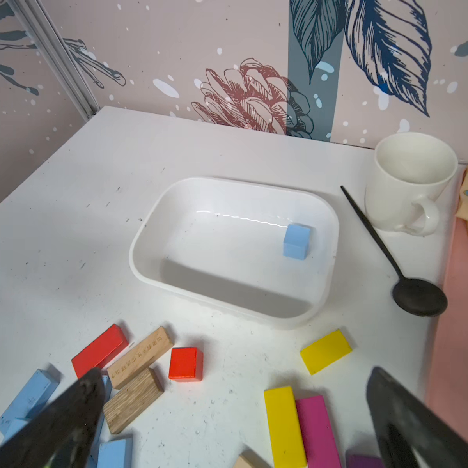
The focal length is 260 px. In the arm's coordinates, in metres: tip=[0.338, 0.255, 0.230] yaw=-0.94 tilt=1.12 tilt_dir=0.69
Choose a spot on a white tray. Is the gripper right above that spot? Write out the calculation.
White tray: pixel (205, 250)
Where the gripper would land: (265, 423)
Error right in the picture: about -0.077 m
Error up in the picture: about 0.197 m
Picture right, in the arm's axes = (cos(yaw), sin(yaw)) = (cos(-0.94), sin(-0.94)) = (0.590, -0.808)
Picture up, in the arm's axes = (-sin(yaw), cos(yaw)) = (0.808, 0.590)
Move = error right * picture right + error up * picture up = -0.077 * (0.590, -0.808) + 0.197 * (0.808, 0.590) = (0.114, 0.178) m
Goal = tip + move = (0.338, 0.255) + (0.114, 0.178) = (0.452, 0.433) m
Distance to move = sqrt(0.114^2 + 0.178^2) = 0.211 m
Lined up (within 0.02 m)? 0.211 >= 0.02, so no
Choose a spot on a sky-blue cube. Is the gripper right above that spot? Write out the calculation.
Sky-blue cube: pixel (111, 451)
Where the gripper would land: (265, 423)
Error right in the picture: about -0.154 m
Error up in the picture: about -0.023 m
Picture right, in the arm's axes = (cos(yaw), sin(yaw)) = (cos(-0.94), sin(-0.94)) = (0.590, -0.808)
Picture up, in the arm's axes = (-sin(yaw), cos(yaw)) = (0.808, 0.590)
Move = error right * picture right + error up * picture up = -0.154 * (0.590, -0.808) + (-0.023) * (0.808, 0.590) = (-0.109, 0.111) m
Goal = tip + move = (0.338, 0.255) + (-0.109, 0.111) = (0.229, 0.366) m
Distance to move = sqrt((-0.109)^2 + 0.111^2) = 0.156 m
Lined up (within 0.02 m)? 0.156 >= 0.02, so no
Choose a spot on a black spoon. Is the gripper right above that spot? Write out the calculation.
Black spoon: pixel (418, 296)
Where the gripper would land: (265, 423)
Error right in the picture: about 0.179 m
Error up in the picture: about 0.107 m
Picture right, in the arm's axes = (cos(yaw), sin(yaw)) = (cos(-0.94), sin(-0.94)) = (0.590, -0.808)
Picture up, in the arm's axes = (-sin(yaw), cos(yaw)) = (0.808, 0.590)
Move = error right * picture right + error up * picture up = 0.179 * (0.590, -0.808) + 0.107 * (0.808, 0.590) = (0.192, -0.082) m
Goal = tip + move = (0.338, 0.255) + (0.192, -0.082) = (0.530, 0.173) m
Distance to move = sqrt(0.192^2 + (-0.082)^2) = 0.209 m
Lined up (within 0.02 m)? 0.209 >= 0.02, so no
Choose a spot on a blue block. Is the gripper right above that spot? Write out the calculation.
Blue block: pixel (298, 233)
Where the gripper would land: (265, 423)
Error right in the picture: about 0.058 m
Error up in the picture: about 0.191 m
Picture right, in the arm's axes = (cos(yaw), sin(yaw)) = (cos(-0.94), sin(-0.94)) = (0.590, -0.808)
Picture up, in the arm's axes = (-sin(yaw), cos(yaw)) = (0.808, 0.590)
Move = error right * picture right + error up * picture up = 0.058 * (0.590, -0.808) + 0.191 * (0.808, 0.590) = (0.189, 0.066) m
Goal = tip + move = (0.338, 0.255) + (0.189, 0.066) = (0.527, 0.321) m
Distance to move = sqrt(0.189^2 + 0.066^2) = 0.200 m
Lined up (within 0.02 m)? 0.200 >= 0.02, so no
